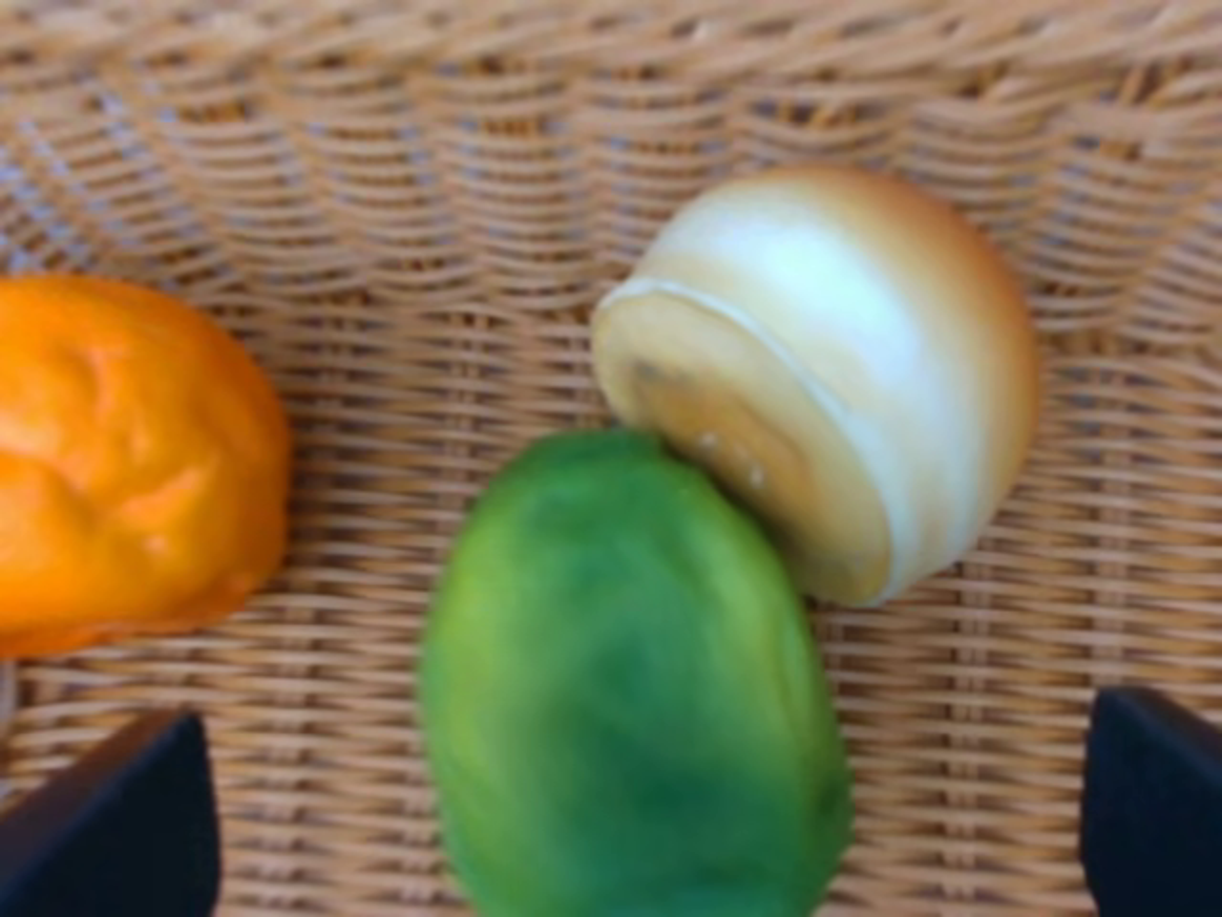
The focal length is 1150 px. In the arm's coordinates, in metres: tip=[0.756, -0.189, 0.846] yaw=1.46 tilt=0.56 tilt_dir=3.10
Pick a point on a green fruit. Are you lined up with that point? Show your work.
Green fruit: at (631, 707)
Spot straight below the gripper: (653, 737)
Error right in the picture ≈ -0.003 m
Error up in the picture ≈ 0.004 m
Picture right, in the arm's axes = (cos(yaw), sin(yaw)) = (cos(1.46), sin(1.46)) = (0.111, 0.994)
Picture up, in the arm's axes = (-sin(yaw), cos(yaw)) = (-0.994, 0.111)
Move = error right * picture right + error up * picture up = -0.003 * (0.111, 0.994) + 0.004 * (-0.994, 0.111) = (-0.004, -0.003) m
Target = tip + move = (0.756, -0.189) + (-0.004, -0.003) = (0.752, -0.192) m
Length of the move = sqrt((-0.004)^2 + (-0.003)^2) = 0.005 m
Lined up (within 0.02 m)? 0.005 < 0.02, so yes
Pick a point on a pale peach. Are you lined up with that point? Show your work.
Pale peach: at (841, 365)
Spot straight below the gripper: (653, 737)
Error right in the picture ≈ 0.026 m
Error up in the picture ≈ 0.051 m
Picture right, in the arm's axes = (cos(yaw), sin(yaw)) = (cos(1.46), sin(1.46)) = (0.111, 0.994)
Picture up, in the arm's axes = (-sin(yaw), cos(yaw)) = (-0.994, 0.111)
Move = error right * picture right + error up * picture up = 0.026 * (0.111, 0.994) + 0.051 * (-0.994, 0.111) = (-0.048, 0.032) m
Target = tip + move = (0.756, -0.189) + (-0.048, 0.032) = (0.708, -0.157) m
Length of the move = sqrt((-0.048)^2 + 0.032^2) = 0.058 m
Lined up (within 0.02 m)? 0.058 >= 0.02, so no
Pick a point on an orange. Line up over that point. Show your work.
Orange: at (125, 459)
Spot straight below the gripper: (653, 737)
Error right in the picture ≈ -0.075 m
Error up in the picture ≈ 0.039 m
Picture right, in the arm's axes = (cos(yaw), sin(yaw)) = (cos(1.46), sin(1.46)) = (0.111, 0.994)
Picture up, in the arm's axes = (-sin(yaw), cos(yaw)) = (-0.994, 0.111)
Move = error right * picture right + error up * picture up = -0.075 * (0.111, 0.994) + 0.039 * (-0.994, 0.111) = (-0.047, -0.070) m
Target = tip + move = (0.756, -0.189) + (-0.047, -0.070) = (0.709, -0.259) m
Length of the move = sqrt((-0.047)^2 + (-0.070)^2) = 0.084 m
Lined up to begin with (within 0.02 m)? 0.084 >= 0.02, so no
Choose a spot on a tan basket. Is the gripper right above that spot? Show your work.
Tan basket: at (382, 113)
Spot straight below the gripper: (653, 737)
Error right in the picture ≈ -0.043 m
Error up in the picture ≈ 0.100 m
Picture right, in the arm's axes = (cos(yaw), sin(yaw)) = (cos(1.46), sin(1.46)) = (0.111, 0.994)
Picture up, in the arm's axes = (-sin(yaw), cos(yaw)) = (-0.994, 0.111)
Move = error right * picture right + error up * picture up = -0.043 * (0.111, 0.994) + 0.100 * (-0.994, 0.111) = (-0.104, -0.032) m
Target = tip + move = (0.756, -0.189) + (-0.104, -0.032) = (0.652, -0.221) m
Length of the move = sqrt((-0.104)^2 + (-0.032)^2) = 0.109 m
Lined up (within 0.02 m)? 0.109 >= 0.02, so no
